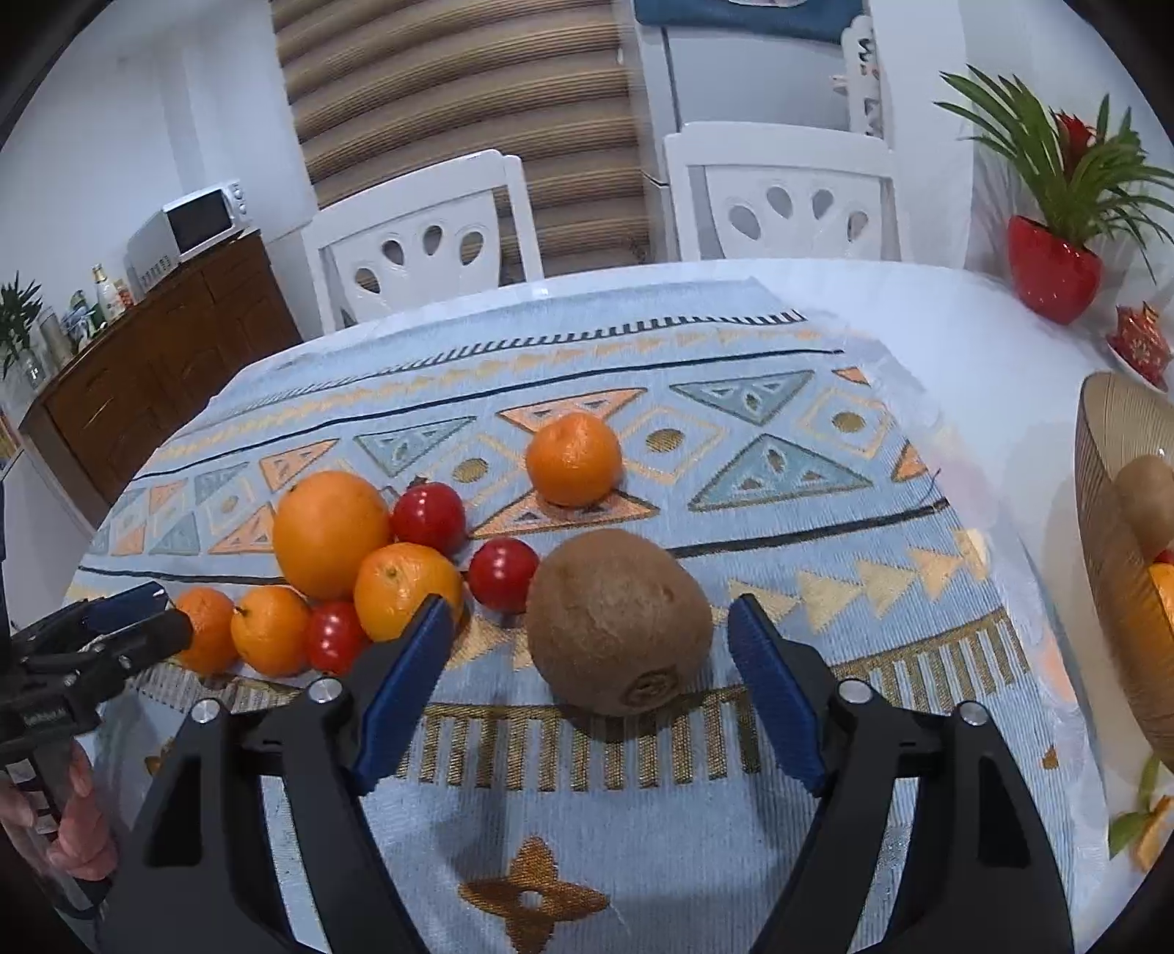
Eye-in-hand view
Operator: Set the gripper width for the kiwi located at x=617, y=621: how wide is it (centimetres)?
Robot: 5.2
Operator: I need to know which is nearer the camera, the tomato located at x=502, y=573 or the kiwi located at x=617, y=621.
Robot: kiwi
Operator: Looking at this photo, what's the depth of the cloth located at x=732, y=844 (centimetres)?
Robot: 9.7
